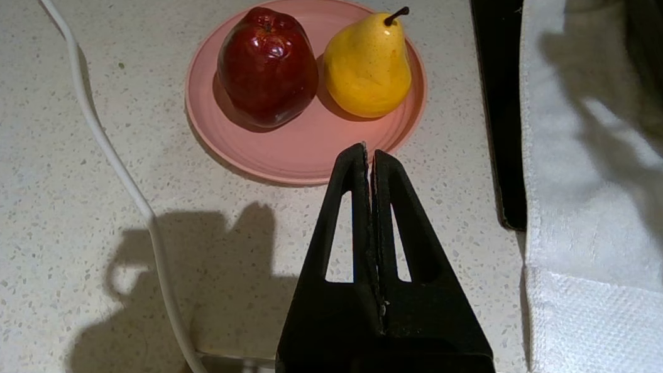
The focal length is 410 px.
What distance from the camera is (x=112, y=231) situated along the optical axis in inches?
11.43

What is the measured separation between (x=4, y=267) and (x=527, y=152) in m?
0.395

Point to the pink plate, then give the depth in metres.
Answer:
(299, 147), 0.327 metres

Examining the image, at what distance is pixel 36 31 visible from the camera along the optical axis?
37.3 centimetres

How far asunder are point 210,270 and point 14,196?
0.161 metres

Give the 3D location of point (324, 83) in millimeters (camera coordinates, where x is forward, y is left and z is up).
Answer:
(352, 6, 89)

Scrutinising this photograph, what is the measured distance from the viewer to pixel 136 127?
33.1 cm

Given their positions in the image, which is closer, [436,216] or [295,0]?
[436,216]

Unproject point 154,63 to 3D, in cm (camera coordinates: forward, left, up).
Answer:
(36.3, 15.9, 11.1)

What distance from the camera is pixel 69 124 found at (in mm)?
329

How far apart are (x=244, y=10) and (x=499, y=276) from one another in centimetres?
31.0

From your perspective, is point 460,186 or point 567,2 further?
point 567,2

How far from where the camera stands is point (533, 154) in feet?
1.099

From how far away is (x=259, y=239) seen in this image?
295 mm

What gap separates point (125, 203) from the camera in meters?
0.301

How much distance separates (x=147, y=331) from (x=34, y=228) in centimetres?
11.7

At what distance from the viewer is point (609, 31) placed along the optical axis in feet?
1.305

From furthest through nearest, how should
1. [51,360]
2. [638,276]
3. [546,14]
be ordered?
1. [546,14]
2. [638,276]
3. [51,360]
